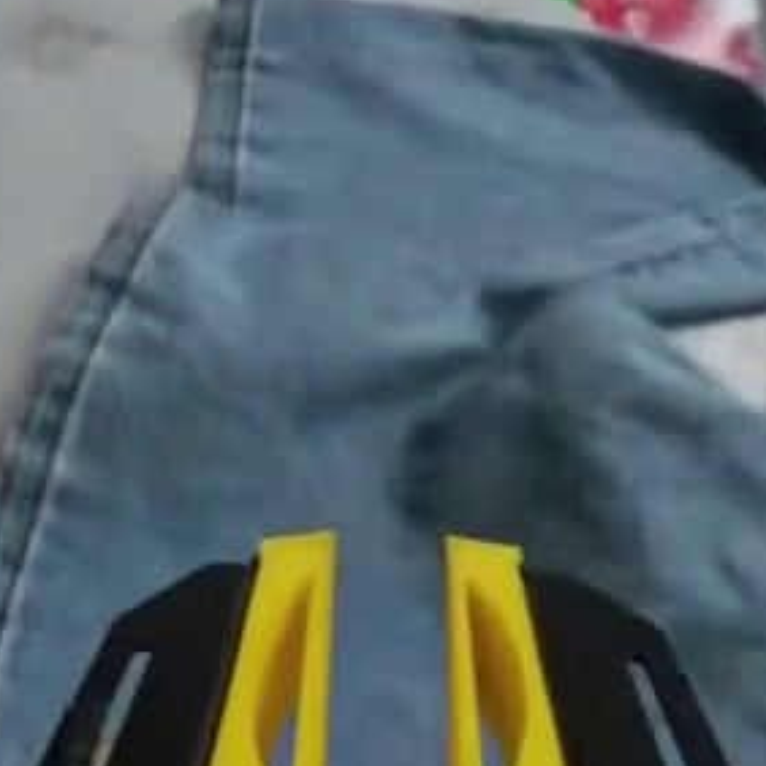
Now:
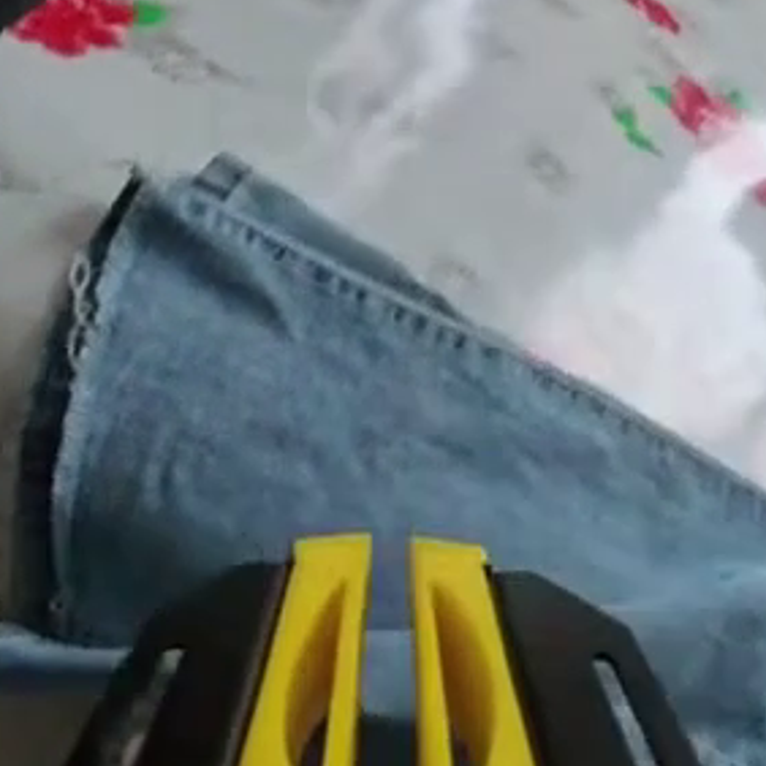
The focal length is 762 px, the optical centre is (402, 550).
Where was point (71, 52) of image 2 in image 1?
out of view
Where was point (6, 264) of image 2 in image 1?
out of view
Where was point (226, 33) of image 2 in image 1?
out of view
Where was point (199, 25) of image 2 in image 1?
out of view
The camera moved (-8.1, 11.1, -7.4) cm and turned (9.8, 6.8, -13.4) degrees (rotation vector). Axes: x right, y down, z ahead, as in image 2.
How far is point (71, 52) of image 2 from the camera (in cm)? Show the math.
In image 1: out of view, so can't triangulate
Depth by eye: about 26.7 cm
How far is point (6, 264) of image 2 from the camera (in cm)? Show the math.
In image 1: out of view, so can't triangulate
Depth by eye: about 23.1 cm
